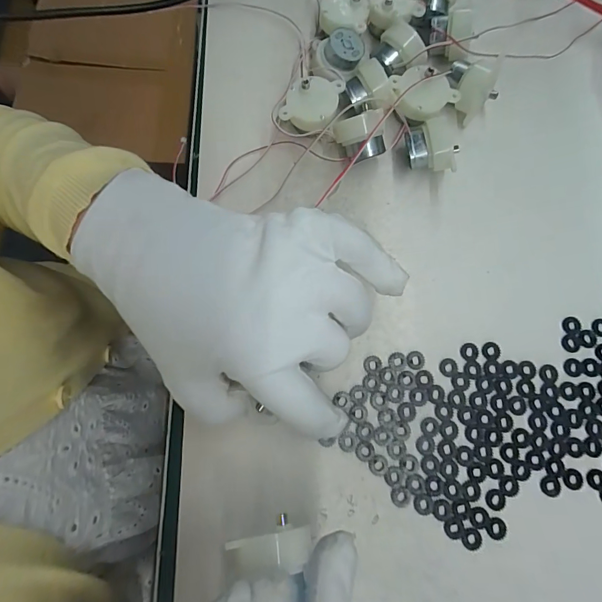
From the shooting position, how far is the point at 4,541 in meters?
0.199

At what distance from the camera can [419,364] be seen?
24.1 cm

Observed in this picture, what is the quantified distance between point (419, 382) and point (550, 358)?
0.080 metres

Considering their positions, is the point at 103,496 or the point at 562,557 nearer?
the point at 562,557

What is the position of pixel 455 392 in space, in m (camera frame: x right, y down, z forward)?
(0.089, 0.051, 0.240)

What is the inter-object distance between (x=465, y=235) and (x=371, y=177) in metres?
0.070

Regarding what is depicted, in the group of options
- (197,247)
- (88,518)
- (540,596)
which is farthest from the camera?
(88,518)

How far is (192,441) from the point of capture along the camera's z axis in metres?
0.237

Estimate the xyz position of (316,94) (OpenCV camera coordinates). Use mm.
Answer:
(10, -129, 234)

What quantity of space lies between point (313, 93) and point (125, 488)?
11.24 inches

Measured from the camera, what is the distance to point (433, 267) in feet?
0.815

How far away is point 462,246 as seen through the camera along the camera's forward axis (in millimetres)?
251

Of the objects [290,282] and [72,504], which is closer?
[290,282]

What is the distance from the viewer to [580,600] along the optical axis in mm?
231

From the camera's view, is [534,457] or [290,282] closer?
[290,282]

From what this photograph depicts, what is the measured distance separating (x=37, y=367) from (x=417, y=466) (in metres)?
0.215

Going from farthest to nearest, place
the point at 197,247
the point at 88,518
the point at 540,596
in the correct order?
the point at 88,518 → the point at 540,596 → the point at 197,247

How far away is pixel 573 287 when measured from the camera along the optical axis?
0.816ft

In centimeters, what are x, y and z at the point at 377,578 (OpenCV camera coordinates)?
(4.0, 14.2, 22.9)

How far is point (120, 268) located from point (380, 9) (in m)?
0.227

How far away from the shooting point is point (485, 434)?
238mm

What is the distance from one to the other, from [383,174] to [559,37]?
6.55 inches

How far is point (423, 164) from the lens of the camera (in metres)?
0.244
